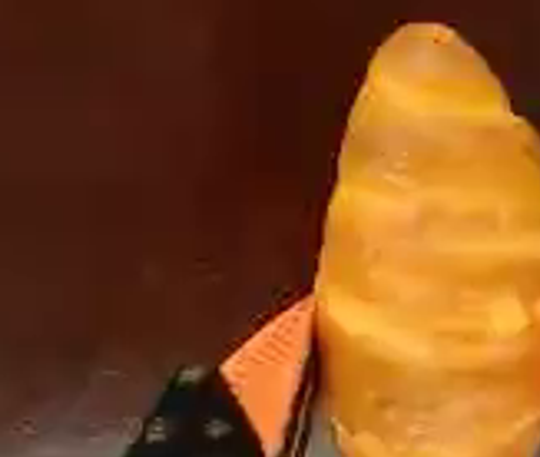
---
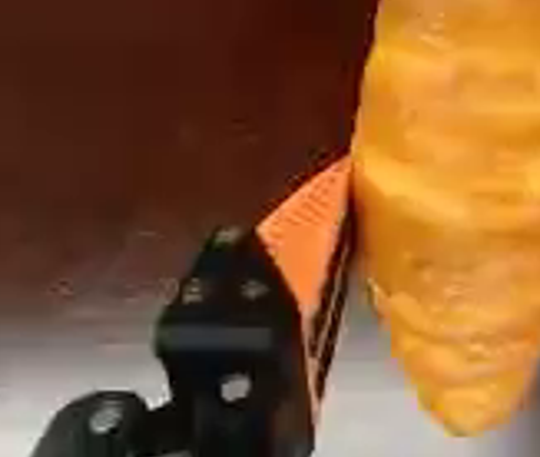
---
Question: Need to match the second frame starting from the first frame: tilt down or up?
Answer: down

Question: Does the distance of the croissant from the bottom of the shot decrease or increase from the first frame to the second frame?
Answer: increase

